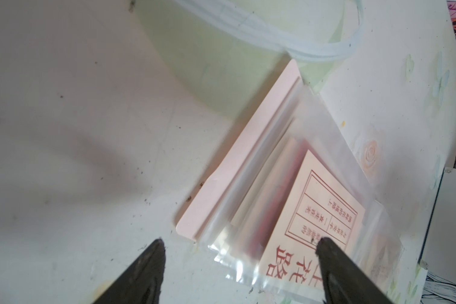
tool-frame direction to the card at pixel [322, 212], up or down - Down
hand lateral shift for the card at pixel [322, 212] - Right 7.7 centimeters
